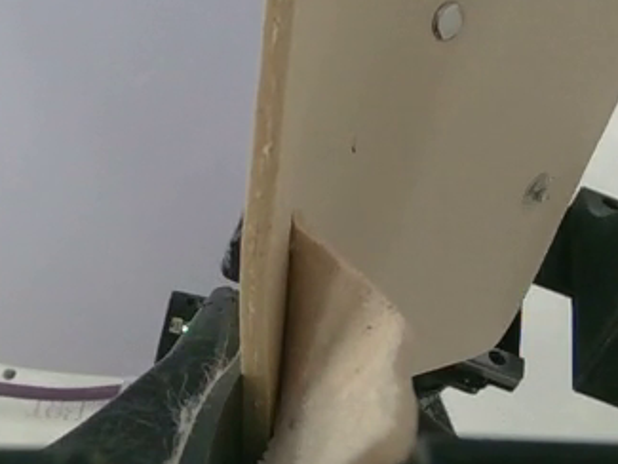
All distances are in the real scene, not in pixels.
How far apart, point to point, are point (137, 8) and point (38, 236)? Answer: About 24.2 centimetres.
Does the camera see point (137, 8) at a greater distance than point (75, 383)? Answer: Yes.
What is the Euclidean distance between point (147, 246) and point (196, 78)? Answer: About 17.3 centimetres.
